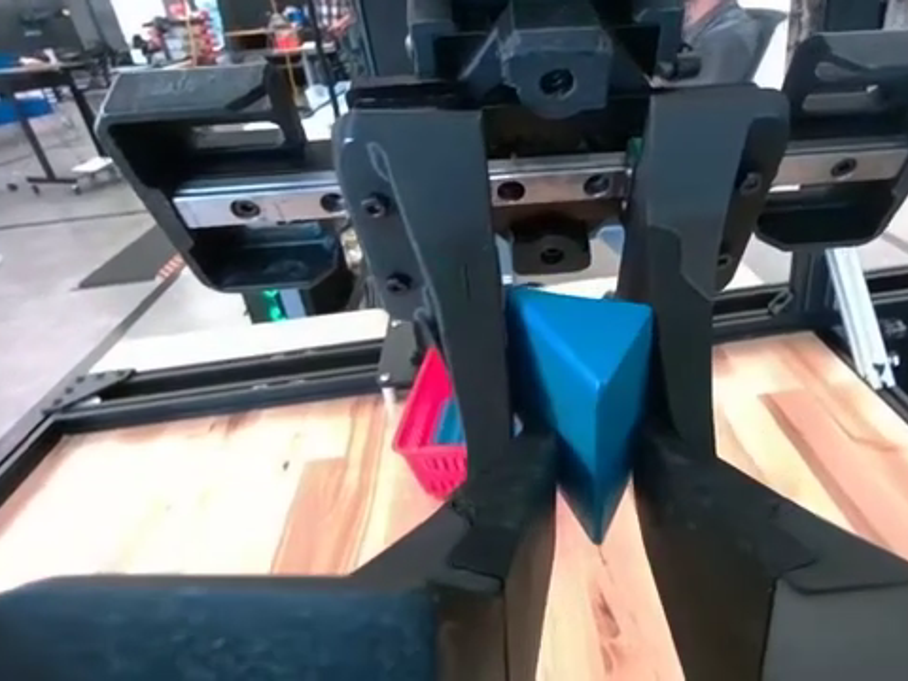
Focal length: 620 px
- Own-frame vertical end effector shift toward the blue wedge-shaped block at 577,337: up
- camera depth of the blue wedge-shaped block at 577,337 (cm): 10.1
- left/right shift for the blue wedge-shaped block at 577,337 (cm; use signs: + is right): -0.5
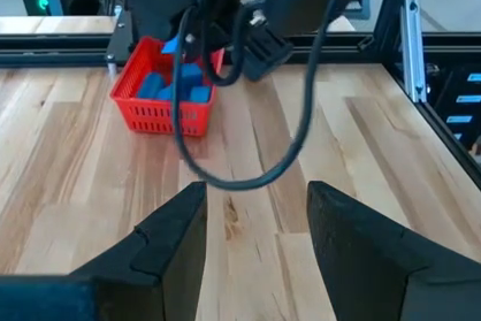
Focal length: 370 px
- camera depth of the blue block at 152,84 (cm): 47.4
- left/right shift for the blue block at 152,84 (cm; positive means right): -10.8
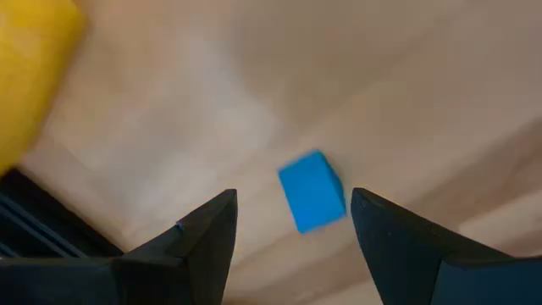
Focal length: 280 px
- camera depth of the small blue block (cm): 15.9
- left/right shift for the yellow bin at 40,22 (cm; use signs: + is right): -11.7
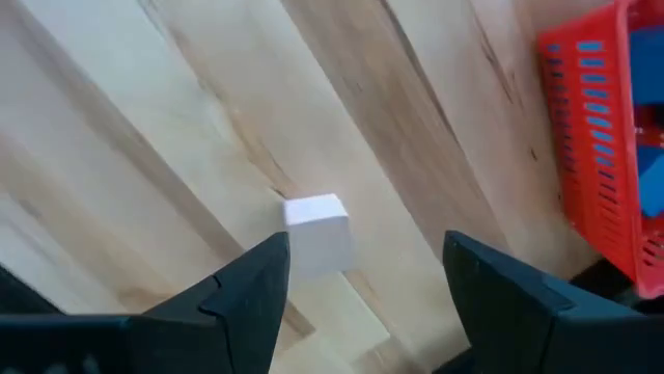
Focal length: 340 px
- camera depth of the blue block at 646,39 (cm): 16.3
- left/right shift for the blue block at 646,39 (cm; use signs: + is right): 13.9
